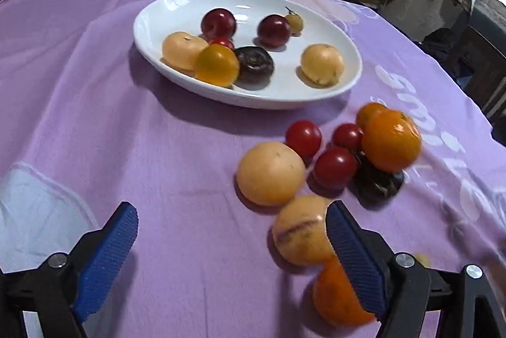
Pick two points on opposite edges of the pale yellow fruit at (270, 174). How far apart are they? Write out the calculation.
True size: about 4.4 cm
Opposite edges: (249, 202), (290, 148)
Size in the image = sqrt((290 - 249)^2 + (202 - 148)^2) = 68 px
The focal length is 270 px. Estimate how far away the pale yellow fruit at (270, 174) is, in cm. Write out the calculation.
Distance = focal length * true size / size in the image = 270 * 4.4 / 68 = 17.5 cm
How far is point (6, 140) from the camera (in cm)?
18.0
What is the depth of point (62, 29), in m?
0.315
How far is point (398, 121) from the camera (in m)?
0.168
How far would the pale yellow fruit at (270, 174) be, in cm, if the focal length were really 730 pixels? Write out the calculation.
Distance = focal length * true size / size in the image = 730 * 4.4 / 68 = 47.2 cm
